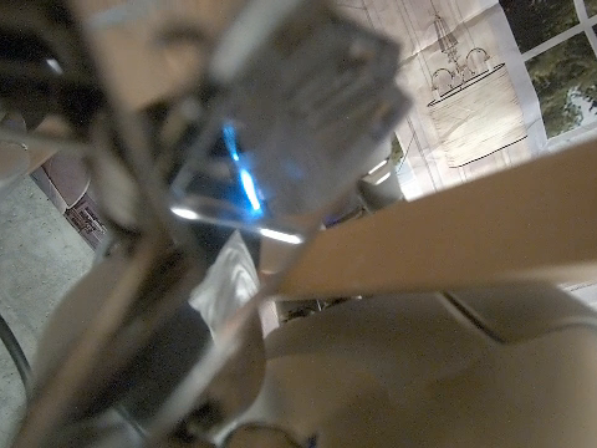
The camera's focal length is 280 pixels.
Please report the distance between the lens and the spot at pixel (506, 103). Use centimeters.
around 40.7 cm
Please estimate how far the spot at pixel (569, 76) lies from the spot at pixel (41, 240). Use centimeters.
around 126.9 cm
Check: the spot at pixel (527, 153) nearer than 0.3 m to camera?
no
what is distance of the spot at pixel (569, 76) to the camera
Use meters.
around 0.383 m
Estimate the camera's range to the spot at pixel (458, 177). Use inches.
around 18.5 in
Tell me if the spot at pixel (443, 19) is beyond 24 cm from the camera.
yes
